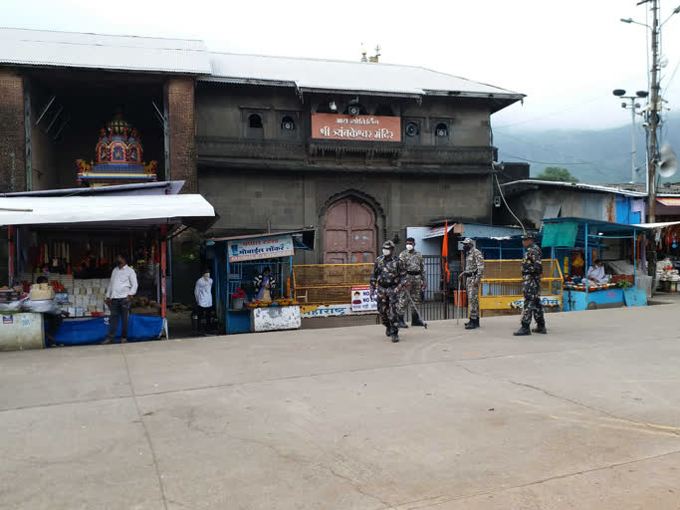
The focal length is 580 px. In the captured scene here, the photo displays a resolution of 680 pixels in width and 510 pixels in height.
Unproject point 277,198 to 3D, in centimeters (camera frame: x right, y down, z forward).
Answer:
(-236, -212, 2173)

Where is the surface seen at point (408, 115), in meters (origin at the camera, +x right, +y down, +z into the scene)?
(2.72, -5.53, 22.69)

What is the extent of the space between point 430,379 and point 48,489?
4.76 metres

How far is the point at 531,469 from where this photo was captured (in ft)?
14.7

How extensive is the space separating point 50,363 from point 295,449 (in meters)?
5.96

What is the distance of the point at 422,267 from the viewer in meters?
12.9

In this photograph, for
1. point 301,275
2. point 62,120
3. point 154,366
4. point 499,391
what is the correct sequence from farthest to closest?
point 62,120 > point 301,275 > point 154,366 > point 499,391

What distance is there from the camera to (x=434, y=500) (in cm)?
397

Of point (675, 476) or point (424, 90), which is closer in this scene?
point (675, 476)

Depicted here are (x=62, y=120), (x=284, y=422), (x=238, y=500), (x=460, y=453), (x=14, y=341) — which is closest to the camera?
(x=238, y=500)

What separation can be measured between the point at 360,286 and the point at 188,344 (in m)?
7.98

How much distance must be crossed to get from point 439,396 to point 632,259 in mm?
17718

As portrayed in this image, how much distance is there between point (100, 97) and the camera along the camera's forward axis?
844 inches

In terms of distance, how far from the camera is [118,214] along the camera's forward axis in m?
10.7

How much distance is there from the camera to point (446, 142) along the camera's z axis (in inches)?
917

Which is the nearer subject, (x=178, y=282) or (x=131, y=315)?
(x=131, y=315)

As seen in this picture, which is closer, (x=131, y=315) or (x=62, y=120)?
(x=131, y=315)

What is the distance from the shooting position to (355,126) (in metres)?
21.8

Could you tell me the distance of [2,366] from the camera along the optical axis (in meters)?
9.06

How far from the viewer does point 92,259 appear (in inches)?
670

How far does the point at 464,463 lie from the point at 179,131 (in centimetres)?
1683

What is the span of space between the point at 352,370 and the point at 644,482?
181 inches

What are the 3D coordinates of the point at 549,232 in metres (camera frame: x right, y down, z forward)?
(6.48, -0.70, 17.71)
